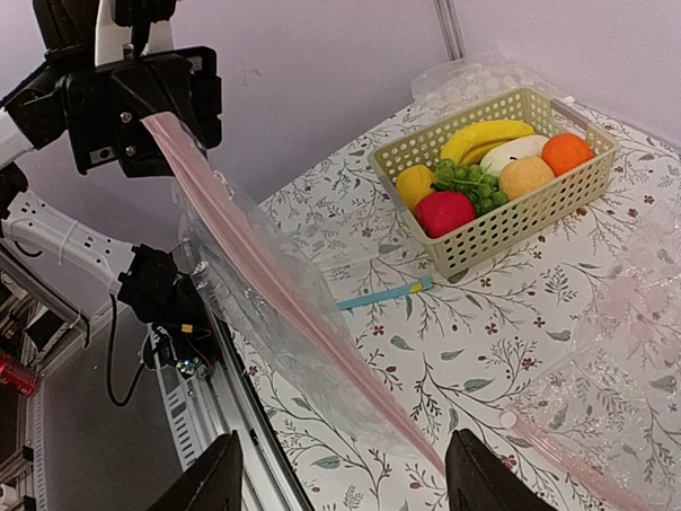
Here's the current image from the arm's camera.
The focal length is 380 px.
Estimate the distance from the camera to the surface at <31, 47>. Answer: 40.6 centimetres from the camera.
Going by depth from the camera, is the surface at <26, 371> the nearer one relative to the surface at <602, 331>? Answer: no
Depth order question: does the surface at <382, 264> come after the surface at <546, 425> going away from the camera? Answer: yes
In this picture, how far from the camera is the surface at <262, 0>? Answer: It's 55.1 centimetres away.
